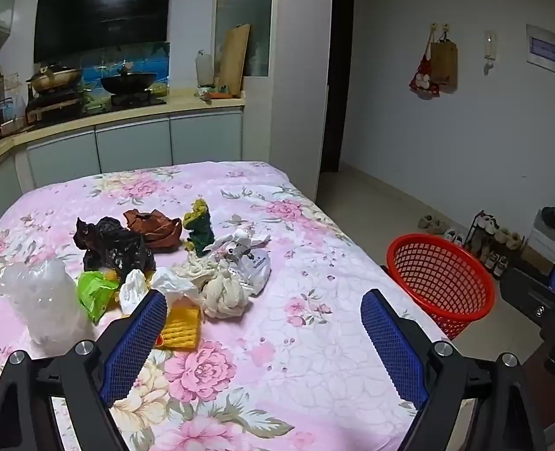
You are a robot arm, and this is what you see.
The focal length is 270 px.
For my depth test, please say which of the surface at (139, 140) and the surface at (224, 136) is the farther object. Use a full sentence. As for the surface at (139, 140) and the surface at (224, 136), the farther away is the surface at (224, 136).
What's the distance to the surface at (287, 100) from the camera position? Use a full sentence. The camera is separated from the surface at (287, 100) by 1.10 meters.
The surface at (338, 136) — depth? Use a full sentence. In this image, the depth of the surface at (338, 136) is roughly 2.51 meters.
What's the straight distance from the surface at (435, 78) over to the surface at (338, 136)? Use a full sentence. The Euclidean distance from the surface at (435, 78) to the surface at (338, 136) measures 1.19 meters.
For this image, determine the depth of the surface at (337, 91). Use a full sentence. Looking through the camera, the surface at (337, 91) is about 2.25 meters away.
how far away is the surface at (337, 91) from the surface at (287, 100)
Use a full sentence. The vector from the surface at (287, 100) to the surface at (337, 91) has a length of 1.45 meters.
Please tell me the depth of the surface at (142, 79) as seen from the camera. Use a full sentence. Relative to the camera, the surface at (142, 79) sits at a depth of 1.11 meters.
The surface at (142, 79) is how far from the surface at (224, 136)? Use a full sentence. A string stretched from the surface at (224, 136) to the surface at (142, 79) would measure 0.55 meters.
